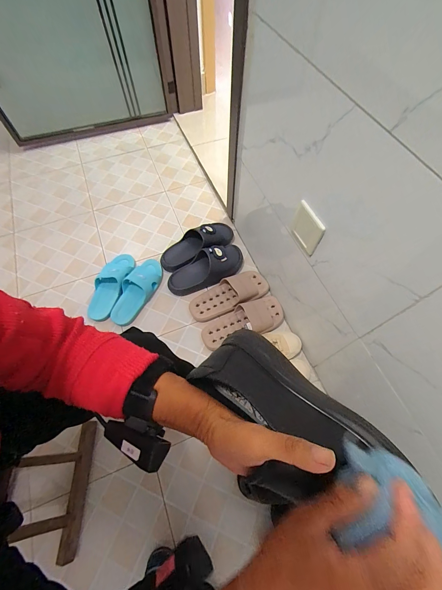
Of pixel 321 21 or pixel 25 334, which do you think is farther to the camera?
pixel 321 21

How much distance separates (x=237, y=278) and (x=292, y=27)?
24.90 inches

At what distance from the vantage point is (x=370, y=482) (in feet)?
0.589

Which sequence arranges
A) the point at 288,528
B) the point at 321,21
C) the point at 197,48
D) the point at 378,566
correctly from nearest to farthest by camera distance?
1. the point at 378,566
2. the point at 288,528
3. the point at 321,21
4. the point at 197,48

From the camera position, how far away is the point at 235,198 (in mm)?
924

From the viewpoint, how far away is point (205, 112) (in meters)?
1.306

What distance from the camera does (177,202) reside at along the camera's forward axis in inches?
43.44

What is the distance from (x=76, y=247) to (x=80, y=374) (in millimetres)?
911

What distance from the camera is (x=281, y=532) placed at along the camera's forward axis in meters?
0.193

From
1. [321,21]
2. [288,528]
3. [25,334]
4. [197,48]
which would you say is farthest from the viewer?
[197,48]

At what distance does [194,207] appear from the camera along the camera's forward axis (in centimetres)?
106.3

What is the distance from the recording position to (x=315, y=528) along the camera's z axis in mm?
180

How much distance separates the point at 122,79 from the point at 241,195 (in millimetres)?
889

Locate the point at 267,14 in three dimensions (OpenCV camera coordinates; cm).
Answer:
(9.3, -55.7, 51.7)

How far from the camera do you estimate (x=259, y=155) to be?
0.746m

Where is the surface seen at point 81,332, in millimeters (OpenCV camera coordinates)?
(-159, 43, 296)

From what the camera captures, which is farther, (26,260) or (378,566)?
(26,260)

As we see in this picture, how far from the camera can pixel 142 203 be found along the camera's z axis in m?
1.092

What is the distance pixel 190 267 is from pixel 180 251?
80 millimetres

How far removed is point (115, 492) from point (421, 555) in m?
0.712

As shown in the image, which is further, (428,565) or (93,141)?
(93,141)

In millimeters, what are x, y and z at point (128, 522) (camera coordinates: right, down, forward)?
(-222, 544, 623)

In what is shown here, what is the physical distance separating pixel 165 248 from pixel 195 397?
0.794 meters
